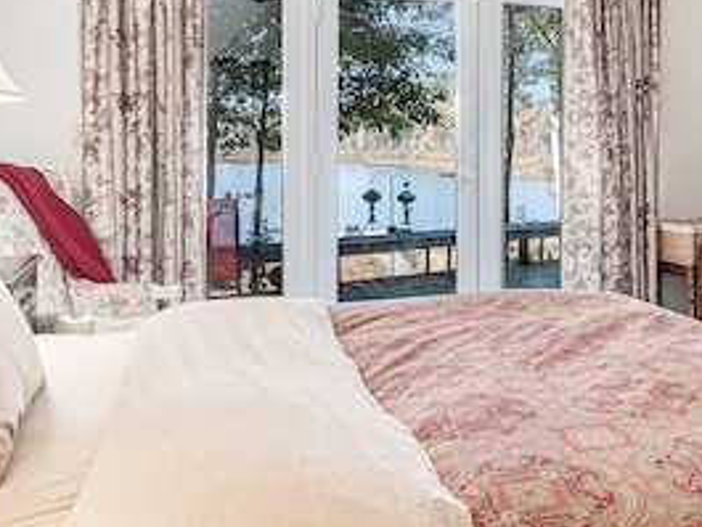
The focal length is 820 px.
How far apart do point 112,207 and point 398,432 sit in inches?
102

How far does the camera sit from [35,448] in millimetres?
1351

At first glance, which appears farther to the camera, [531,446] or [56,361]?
[56,361]

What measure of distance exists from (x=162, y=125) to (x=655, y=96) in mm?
2465

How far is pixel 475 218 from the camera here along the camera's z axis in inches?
166

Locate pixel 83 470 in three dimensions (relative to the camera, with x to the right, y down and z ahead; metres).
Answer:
(-0.36, 0.28, 1.26)

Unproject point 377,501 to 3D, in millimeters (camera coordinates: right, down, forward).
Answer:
(37, 269, 988)

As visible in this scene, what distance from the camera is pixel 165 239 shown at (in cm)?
367

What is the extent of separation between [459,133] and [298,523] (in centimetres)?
340

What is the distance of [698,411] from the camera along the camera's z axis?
4.46 feet

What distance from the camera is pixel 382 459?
43.2 inches

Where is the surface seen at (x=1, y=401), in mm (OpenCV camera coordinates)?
(-488, 189, 1308)

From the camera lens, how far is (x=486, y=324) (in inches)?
80.6

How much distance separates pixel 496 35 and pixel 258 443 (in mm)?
3437

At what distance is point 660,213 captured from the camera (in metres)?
4.37

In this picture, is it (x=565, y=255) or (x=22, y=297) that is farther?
(x=565, y=255)

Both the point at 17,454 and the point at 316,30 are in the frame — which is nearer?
the point at 17,454

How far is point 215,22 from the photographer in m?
3.84

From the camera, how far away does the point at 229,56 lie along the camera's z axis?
3873 mm

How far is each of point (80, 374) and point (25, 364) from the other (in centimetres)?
26

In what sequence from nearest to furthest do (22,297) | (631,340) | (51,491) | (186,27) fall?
1. (51,491)
2. (631,340)
3. (22,297)
4. (186,27)

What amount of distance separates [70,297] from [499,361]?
206 cm

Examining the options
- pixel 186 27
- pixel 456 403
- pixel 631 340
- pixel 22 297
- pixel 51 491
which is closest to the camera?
pixel 51 491
